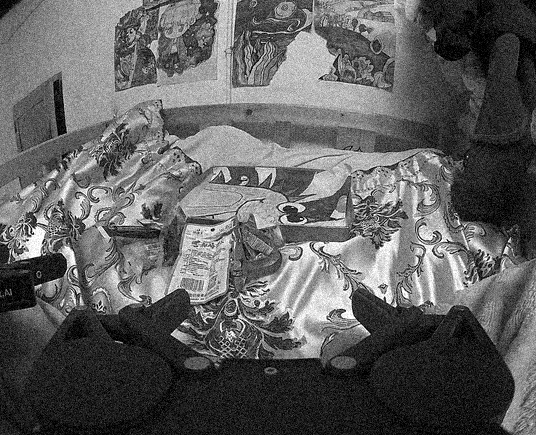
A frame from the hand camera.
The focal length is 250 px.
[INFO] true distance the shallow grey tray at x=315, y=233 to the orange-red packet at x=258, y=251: 102 millimetres
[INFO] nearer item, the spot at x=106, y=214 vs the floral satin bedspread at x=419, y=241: the floral satin bedspread at x=419, y=241
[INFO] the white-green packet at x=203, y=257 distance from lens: 356 millimetres
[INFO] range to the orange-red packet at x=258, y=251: 344 millimetres
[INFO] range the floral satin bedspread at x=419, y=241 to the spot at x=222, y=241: 334 millimetres
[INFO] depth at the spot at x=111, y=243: 358 millimetres
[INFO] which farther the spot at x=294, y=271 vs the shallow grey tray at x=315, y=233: the shallow grey tray at x=315, y=233
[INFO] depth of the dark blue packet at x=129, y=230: 348 millimetres
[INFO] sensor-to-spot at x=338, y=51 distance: 611 millimetres
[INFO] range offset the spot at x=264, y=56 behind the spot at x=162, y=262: 327 millimetres
